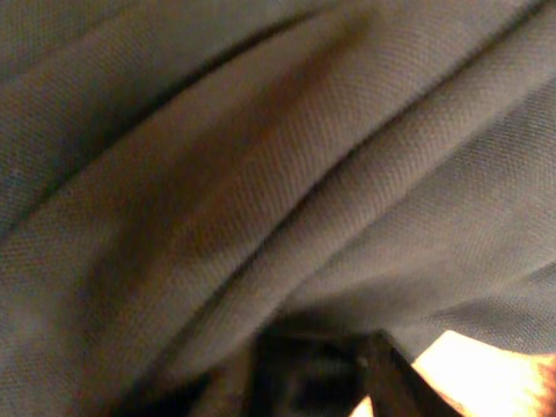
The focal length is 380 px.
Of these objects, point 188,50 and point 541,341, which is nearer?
point 188,50

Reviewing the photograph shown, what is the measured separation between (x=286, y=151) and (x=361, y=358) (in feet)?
0.181

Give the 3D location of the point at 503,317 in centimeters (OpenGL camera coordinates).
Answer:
(6.0, -2.9, -9.6)

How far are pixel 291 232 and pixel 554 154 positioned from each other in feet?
0.193

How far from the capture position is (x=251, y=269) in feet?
0.228

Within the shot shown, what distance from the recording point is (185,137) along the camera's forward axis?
0.077 metres

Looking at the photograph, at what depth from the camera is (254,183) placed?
0.070 metres

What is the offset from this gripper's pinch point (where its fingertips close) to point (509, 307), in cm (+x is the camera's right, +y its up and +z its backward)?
(5.5, 0.8, 0.0)

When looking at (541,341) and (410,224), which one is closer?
(410,224)

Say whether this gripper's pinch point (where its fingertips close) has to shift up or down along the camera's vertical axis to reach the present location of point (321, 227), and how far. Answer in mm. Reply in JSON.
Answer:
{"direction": "up", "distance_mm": 30}

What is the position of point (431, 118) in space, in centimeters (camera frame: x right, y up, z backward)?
(2.9, 1.7, -6.9)

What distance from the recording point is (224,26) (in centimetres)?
7.4

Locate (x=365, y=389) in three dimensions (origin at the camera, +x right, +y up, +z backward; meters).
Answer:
(0.021, -0.043, -0.087)

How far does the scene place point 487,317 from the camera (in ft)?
0.315

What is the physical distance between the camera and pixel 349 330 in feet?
0.282

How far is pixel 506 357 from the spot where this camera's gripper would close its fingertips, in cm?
6.5

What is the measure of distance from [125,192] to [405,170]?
0.055m

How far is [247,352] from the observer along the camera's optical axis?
7.8 cm

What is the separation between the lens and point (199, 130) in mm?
77

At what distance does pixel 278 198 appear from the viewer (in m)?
0.069

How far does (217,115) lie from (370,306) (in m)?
0.053

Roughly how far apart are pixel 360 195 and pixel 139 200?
0.043 m

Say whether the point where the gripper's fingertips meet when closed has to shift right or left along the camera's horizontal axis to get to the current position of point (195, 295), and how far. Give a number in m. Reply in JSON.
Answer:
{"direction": "left", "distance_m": 0.021}
